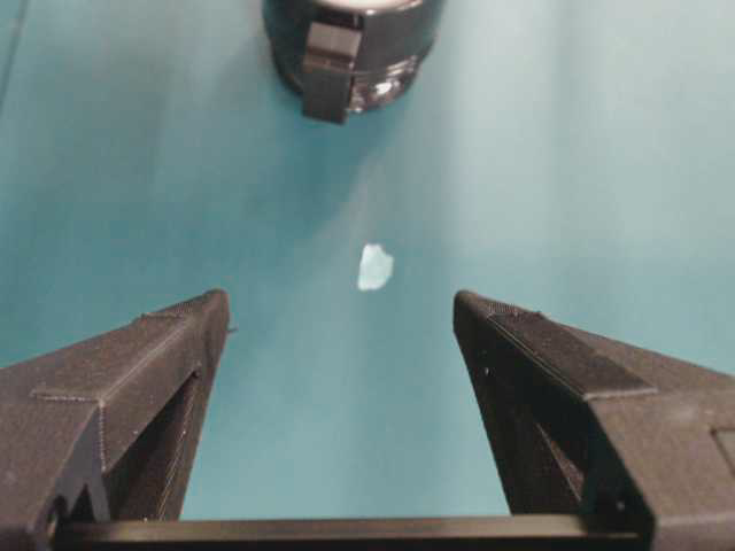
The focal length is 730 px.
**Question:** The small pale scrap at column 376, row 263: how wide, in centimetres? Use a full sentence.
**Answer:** The physical width of the small pale scrap at column 376, row 263 comes out to 1.3 centimetres.

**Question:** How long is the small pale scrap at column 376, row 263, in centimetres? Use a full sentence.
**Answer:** From one end to the other, the small pale scrap at column 376, row 263 is roughly 1.8 centimetres.

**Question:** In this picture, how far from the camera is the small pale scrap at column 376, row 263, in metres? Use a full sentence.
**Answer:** The estimated depth of the small pale scrap at column 376, row 263 from the camera is 0.277 metres.

